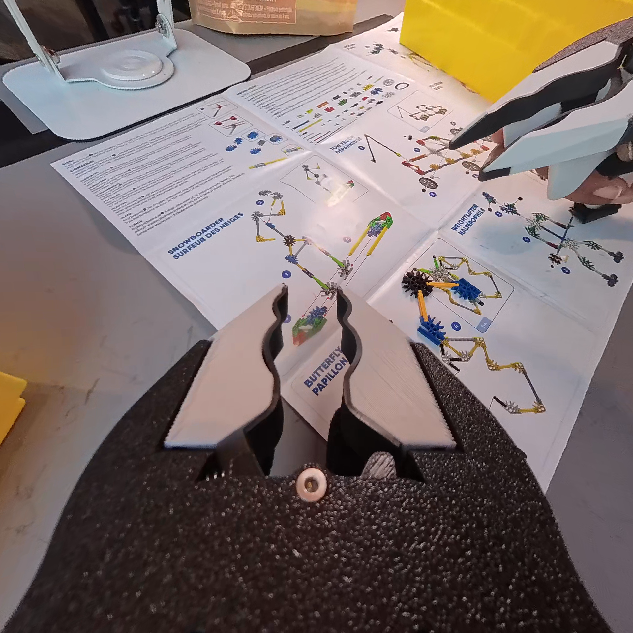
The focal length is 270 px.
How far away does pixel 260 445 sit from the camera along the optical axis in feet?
0.232

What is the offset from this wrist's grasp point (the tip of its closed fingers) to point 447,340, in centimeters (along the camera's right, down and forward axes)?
(9.0, 3.1, 3.0)

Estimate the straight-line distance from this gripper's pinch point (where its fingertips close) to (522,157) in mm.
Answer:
148

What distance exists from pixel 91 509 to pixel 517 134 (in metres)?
0.292

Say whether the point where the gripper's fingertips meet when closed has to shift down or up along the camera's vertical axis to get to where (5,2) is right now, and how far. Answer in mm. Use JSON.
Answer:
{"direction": "up", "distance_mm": 253}

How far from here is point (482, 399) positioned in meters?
0.166

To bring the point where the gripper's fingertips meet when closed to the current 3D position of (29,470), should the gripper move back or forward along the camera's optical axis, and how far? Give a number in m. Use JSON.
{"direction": "back", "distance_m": 0.019}

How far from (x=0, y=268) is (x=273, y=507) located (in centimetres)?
25.9

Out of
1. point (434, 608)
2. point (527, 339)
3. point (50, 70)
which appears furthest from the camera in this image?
point (50, 70)

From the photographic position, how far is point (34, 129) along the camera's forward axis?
253mm

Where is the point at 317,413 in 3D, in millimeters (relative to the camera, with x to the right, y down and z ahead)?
(1, 57, 155)

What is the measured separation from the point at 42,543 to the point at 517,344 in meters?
0.286

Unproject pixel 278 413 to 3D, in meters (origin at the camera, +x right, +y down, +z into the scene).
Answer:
(-0.011, 0.027, 0.074)

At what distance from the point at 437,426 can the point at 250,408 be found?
1.92 inches

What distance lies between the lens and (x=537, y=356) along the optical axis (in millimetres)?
182

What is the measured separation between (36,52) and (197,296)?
31.8 centimetres

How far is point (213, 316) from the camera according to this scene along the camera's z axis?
7.03 inches

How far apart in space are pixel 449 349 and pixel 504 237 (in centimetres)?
12.7

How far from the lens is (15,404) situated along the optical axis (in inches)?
5.44

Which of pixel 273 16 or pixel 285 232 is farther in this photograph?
pixel 273 16

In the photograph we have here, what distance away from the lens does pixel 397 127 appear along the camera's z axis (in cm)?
29.4

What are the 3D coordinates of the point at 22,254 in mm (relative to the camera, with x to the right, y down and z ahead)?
(-210, -44, 190)

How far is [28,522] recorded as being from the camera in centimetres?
12.5

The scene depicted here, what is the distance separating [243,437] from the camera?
6.5cm

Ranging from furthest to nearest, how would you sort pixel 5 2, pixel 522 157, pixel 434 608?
pixel 5 2 → pixel 522 157 → pixel 434 608

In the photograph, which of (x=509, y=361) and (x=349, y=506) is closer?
(x=349, y=506)

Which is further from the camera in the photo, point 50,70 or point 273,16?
point 273,16
